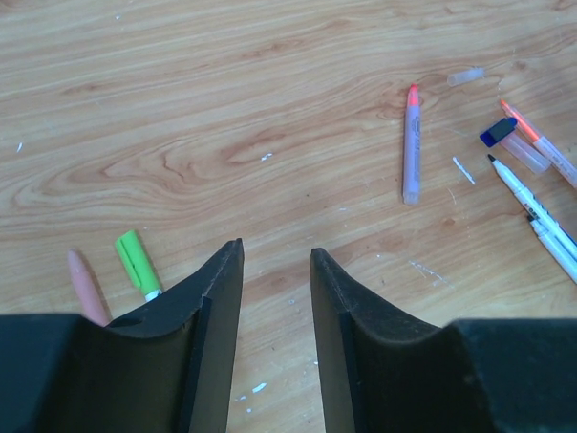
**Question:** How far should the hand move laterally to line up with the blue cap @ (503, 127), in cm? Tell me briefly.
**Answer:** 18.0 cm to the right, approximately.

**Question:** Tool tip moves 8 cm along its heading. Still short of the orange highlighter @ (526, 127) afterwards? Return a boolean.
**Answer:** True

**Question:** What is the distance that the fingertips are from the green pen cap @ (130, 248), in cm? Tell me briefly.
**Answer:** About 11.7 cm straight-line.

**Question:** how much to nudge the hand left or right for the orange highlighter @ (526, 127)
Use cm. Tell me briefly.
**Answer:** 20.5 cm to the right, roughly.

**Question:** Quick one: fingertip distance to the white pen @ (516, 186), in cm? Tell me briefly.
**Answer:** approx 23.3 cm

